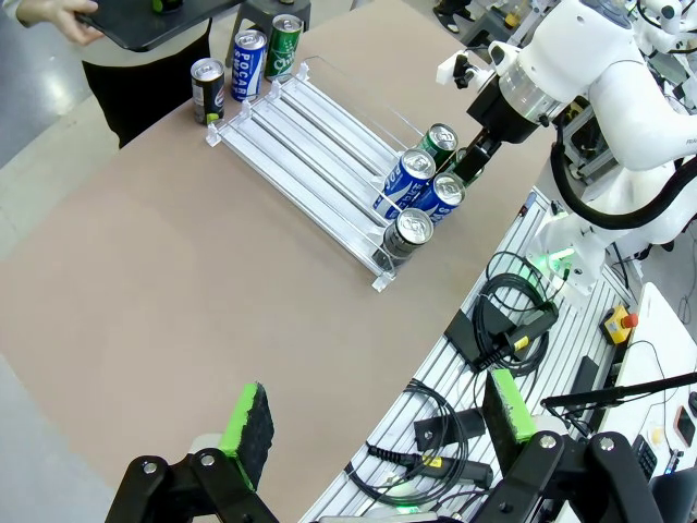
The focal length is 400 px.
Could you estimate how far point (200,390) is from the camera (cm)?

Depth: 49.2 cm.

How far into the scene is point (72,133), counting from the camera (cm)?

Estimated at 142.1 cm.

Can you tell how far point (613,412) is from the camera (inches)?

Point (613,412) sits about 29.7 in away.

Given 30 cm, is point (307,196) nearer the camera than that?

nope

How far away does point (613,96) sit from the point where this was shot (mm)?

344 mm.

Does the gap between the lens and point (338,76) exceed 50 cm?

yep

